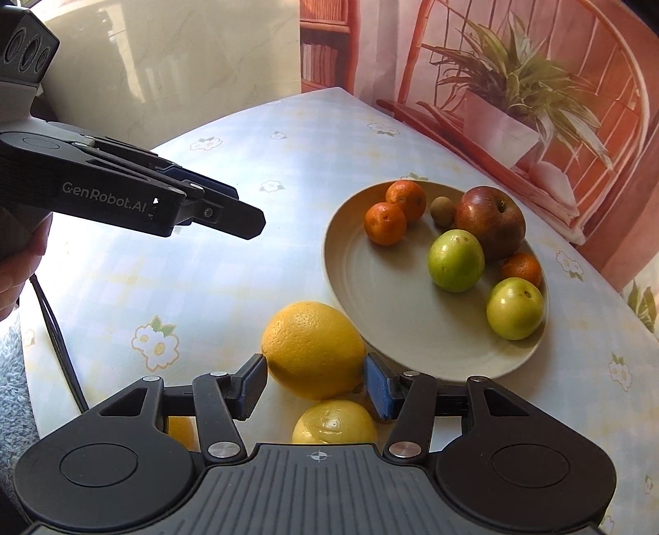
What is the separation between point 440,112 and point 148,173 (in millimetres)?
520

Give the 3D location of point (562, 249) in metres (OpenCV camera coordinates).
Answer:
(0.294, -0.045, 0.276)

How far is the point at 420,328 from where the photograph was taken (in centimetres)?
21.3

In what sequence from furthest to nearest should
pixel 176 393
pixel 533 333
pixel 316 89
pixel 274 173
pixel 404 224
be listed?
1. pixel 316 89
2. pixel 274 173
3. pixel 404 224
4. pixel 533 333
5. pixel 176 393

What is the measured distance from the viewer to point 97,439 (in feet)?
0.16

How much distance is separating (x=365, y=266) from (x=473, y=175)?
0.23 metres

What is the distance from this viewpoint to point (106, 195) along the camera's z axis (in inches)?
3.35

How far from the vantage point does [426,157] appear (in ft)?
1.17

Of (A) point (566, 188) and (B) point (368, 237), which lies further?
(A) point (566, 188)

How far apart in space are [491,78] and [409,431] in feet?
1.64

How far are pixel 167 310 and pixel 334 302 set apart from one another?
132 mm

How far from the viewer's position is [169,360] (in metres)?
0.20

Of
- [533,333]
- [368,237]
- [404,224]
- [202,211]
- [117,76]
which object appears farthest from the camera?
[117,76]

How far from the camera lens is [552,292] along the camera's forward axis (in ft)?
0.79

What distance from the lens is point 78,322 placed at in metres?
0.21

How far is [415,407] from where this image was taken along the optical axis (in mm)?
74

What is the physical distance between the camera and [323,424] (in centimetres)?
14.2

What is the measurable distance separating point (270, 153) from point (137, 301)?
0.23 m

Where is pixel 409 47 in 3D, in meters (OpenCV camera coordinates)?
(0.167, -0.425, 0.402)

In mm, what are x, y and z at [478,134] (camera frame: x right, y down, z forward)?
(270, -252, 409)

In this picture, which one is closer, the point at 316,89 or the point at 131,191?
the point at 131,191

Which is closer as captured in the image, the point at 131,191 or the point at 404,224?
the point at 131,191

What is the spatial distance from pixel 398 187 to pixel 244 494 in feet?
0.84
